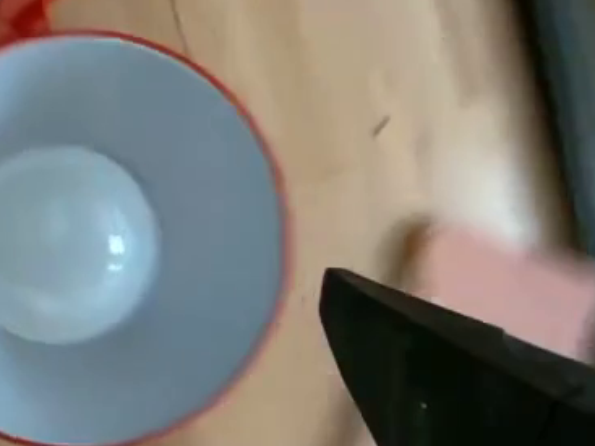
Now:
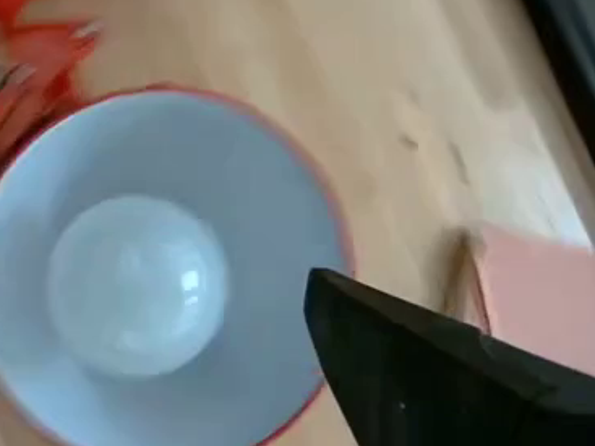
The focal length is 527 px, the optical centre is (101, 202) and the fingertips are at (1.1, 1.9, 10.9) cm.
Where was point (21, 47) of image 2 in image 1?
out of view
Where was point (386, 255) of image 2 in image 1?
[339, 241]
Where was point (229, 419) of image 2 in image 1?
[146, 394]
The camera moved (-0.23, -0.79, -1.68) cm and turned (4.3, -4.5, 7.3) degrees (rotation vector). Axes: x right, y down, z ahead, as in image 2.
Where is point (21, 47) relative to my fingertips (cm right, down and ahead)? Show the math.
In image 1: out of view, so can't triangulate
Depth by eye ~ 25.0 cm
Right of the camera = (x - centre x) * depth / focal length = (21 - 101) * 25.0 / 527 = -3.8 cm
Down from the camera = (y - centre y) * depth / focal length = (47 - 202) * 25.0 / 527 = -7.4 cm
From the fingertips = (right, down, depth) - fingertips = (-3.8, -7.4, 25.0) - (1.1, 1.9, 10.9) = (-4.9, -9.3, 14.1) cm
If I closed now, would that point be between the fingertips? no
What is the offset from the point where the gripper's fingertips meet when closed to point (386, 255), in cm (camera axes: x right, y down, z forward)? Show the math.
In image 1: (339, 241)
Lens distortion: small
Without the rotation = (339, 241) rotated by (-4.3, 4.5, -7.3) degrees = (398, 249)
Disparity in x = 398 - 386 = 12 px
Pixels from centre = 398 - 101 = 297 px
Depth = (focal length * move right - pixels from centre * move ahead) / disparity = (527 * (-0.23) - 297 * (-1.68)) / 12 = (-121.21 - (-498.96)) / 12 = 377.75 / 12 = 31.5 cm
Right of the camera ~ 17.2 cm
Down from the camera ~ 3.2 cm
From the fingertips = (right, down, depth) - fingertips = (17.2, 3.2, 31.5) - (1.1, 1.9, 10.9) = (16.1, 1.3, 20.6) cm
If I closed now, would that point be between the fingertips? no
